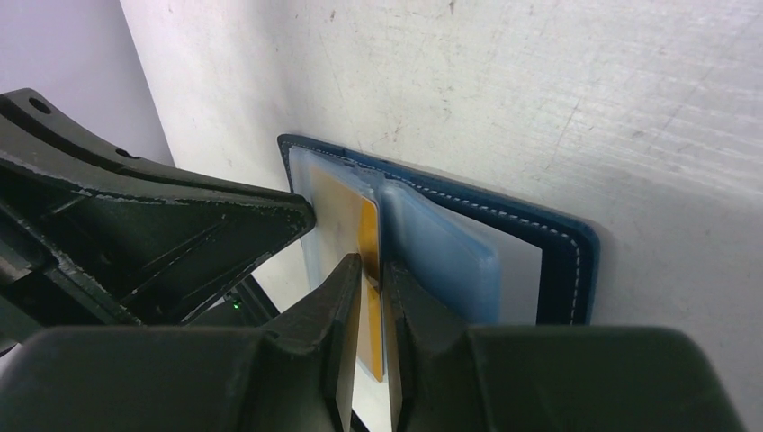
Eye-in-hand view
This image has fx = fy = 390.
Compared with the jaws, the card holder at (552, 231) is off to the right.
